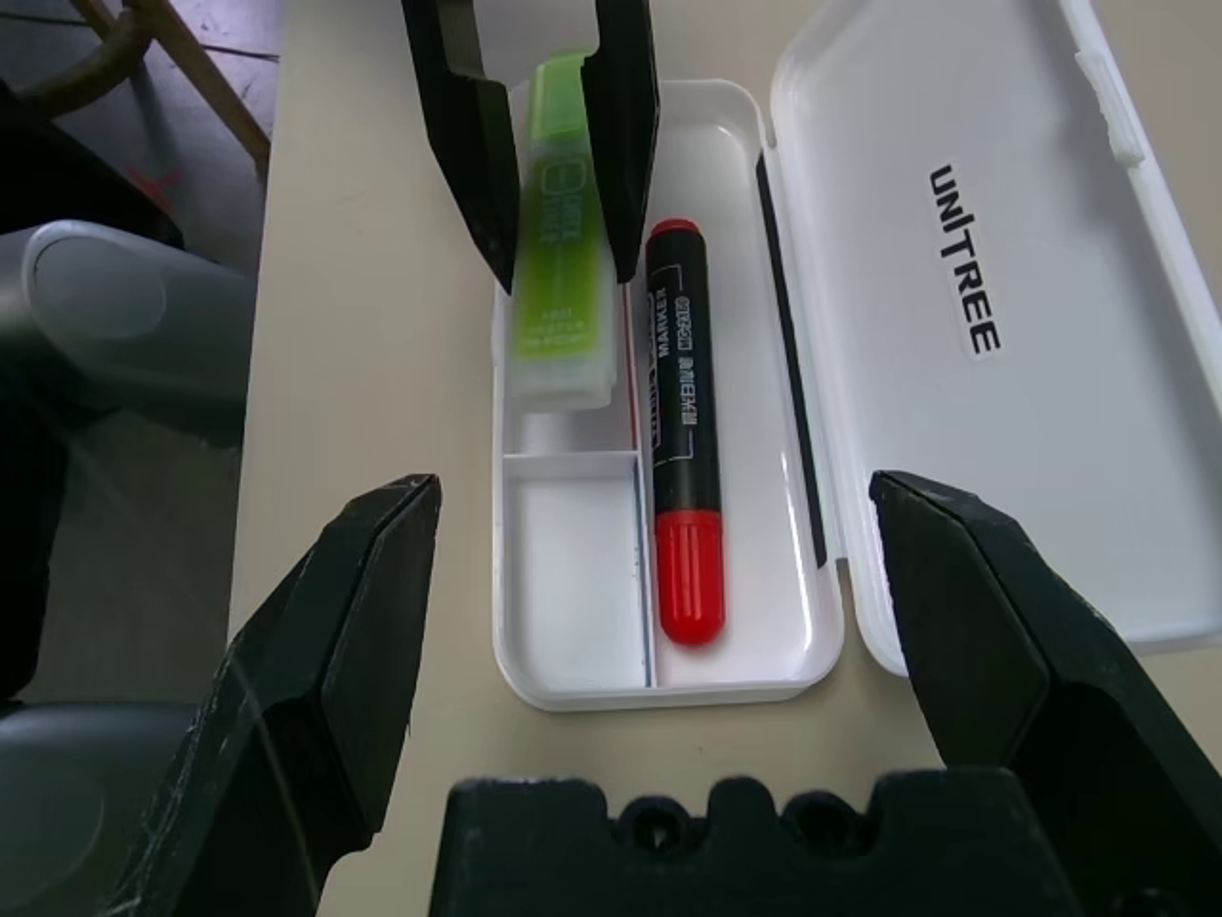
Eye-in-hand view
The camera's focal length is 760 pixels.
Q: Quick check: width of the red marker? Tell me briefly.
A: Close to 0.6 inches.
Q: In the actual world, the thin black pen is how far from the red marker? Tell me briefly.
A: Just about 1.7 inches.
